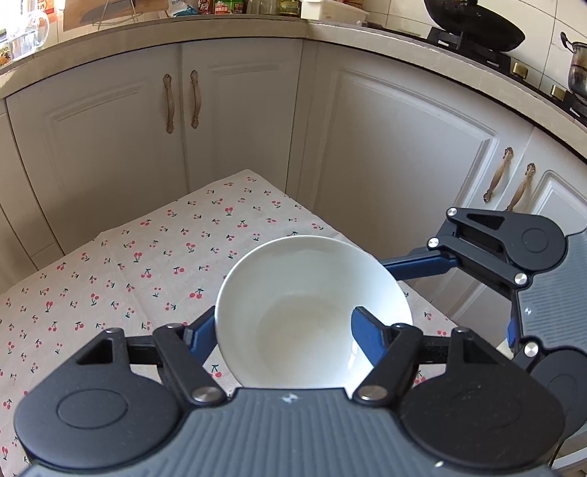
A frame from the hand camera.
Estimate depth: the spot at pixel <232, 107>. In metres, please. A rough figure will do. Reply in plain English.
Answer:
The distance from the camera to the spot at pixel <232, 107> is 0.66 m.
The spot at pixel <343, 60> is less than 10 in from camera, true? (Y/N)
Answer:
N.
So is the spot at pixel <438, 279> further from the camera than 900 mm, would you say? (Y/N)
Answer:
N.
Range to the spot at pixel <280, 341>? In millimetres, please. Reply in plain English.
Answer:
The spot at pixel <280, 341> lies at roughly 158 mm from the camera.
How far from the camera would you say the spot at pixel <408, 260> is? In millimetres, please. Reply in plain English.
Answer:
Along the camera's viewing axis, the spot at pixel <408, 260> is 162 mm out.
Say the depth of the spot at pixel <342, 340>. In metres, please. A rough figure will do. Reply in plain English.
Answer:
The camera sees the spot at pixel <342, 340> at a depth of 0.17 m.
